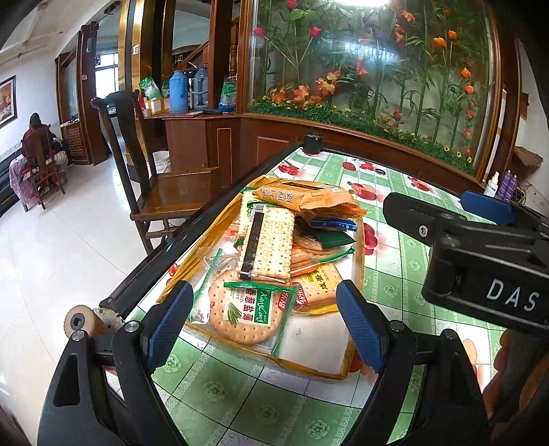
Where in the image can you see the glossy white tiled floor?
[51, 247]

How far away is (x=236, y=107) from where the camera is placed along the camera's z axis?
51.87 inches

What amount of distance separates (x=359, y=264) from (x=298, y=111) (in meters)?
1.267

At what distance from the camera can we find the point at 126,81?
52.74 inches

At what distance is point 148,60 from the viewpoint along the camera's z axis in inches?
49.65

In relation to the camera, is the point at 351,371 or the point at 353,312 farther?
the point at 351,371

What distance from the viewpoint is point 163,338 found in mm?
70

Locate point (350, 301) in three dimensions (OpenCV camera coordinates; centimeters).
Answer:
(4.2, 3.7, 9.1)

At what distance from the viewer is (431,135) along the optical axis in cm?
97.0

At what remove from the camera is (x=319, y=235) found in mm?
258

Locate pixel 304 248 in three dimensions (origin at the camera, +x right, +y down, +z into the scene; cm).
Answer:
(4.9, 2.7, 24.8)

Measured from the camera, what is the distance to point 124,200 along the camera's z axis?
1.683 metres

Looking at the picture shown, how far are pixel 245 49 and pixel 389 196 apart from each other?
151.4 cm

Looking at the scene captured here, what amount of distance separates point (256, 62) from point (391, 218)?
152.5cm

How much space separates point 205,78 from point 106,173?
6.383 ft

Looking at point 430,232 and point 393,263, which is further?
point 393,263

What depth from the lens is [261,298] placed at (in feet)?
0.613

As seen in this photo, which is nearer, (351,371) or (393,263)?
(351,371)
